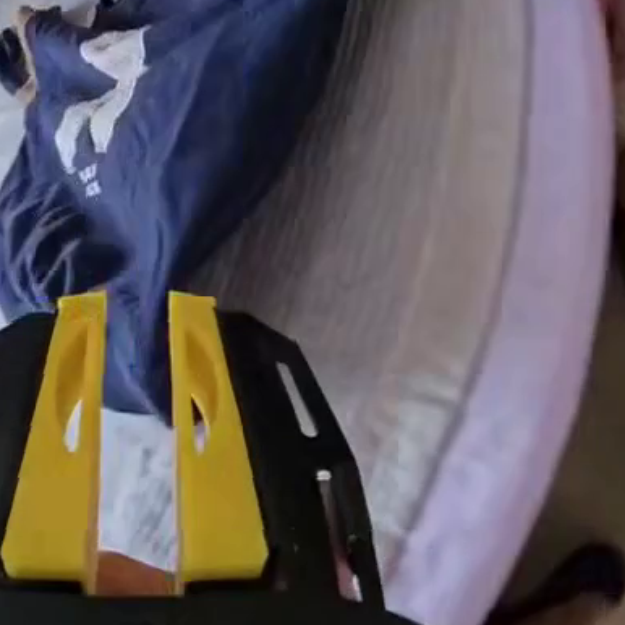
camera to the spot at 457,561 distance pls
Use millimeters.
206
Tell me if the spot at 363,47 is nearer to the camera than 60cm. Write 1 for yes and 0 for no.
1
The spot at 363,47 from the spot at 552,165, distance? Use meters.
0.146
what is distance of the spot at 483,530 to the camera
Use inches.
8.1
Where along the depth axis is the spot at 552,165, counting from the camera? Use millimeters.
225
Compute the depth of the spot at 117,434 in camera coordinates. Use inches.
11.7
